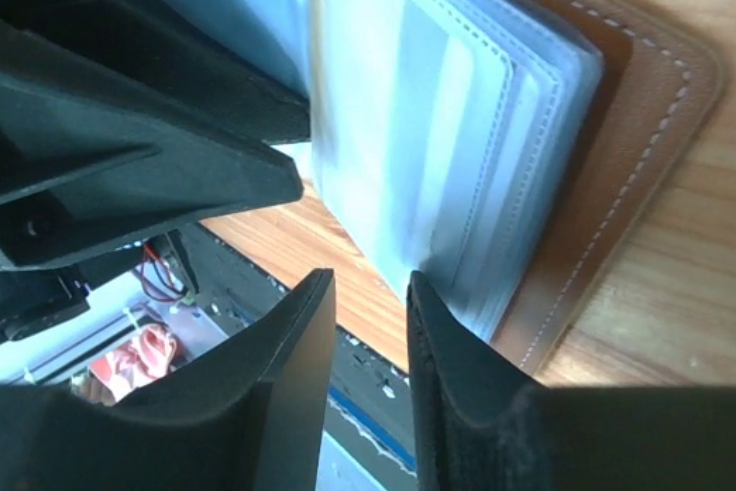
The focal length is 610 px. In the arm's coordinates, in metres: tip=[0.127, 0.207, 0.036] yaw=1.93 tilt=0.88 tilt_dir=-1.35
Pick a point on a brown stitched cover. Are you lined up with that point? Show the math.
Brown stitched cover: at (663, 74)
Spot straight below the gripper: (400, 261)
Gap right in the image ≈ 0.044 m
Gap up in the image ≈ 0.071 m
Image right, in the arm's axes = (cos(yaw), sin(yaw)) = (cos(1.93), sin(1.93)) = (-0.352, 0.936)
Image up, in the arm's axes = (-sin(yaw), cos(yaw)) = (-0.936, -0.352)
Move = gap right · image right + gap up · image up = 0.044 · (-0.352, 0.936) + 0.071 · (-0.936, -0.352) = (-0.082, 0.016) m
New position = tip + move = (0.127, 0.207) + (-0.082, 0.016) = (0.045, 0.223) m
Distance to move = √((-0.082)² + 0.016²) = 0.084 m
Lined up (within 0.02 m)? 0.084 ≥ 0.02, so no
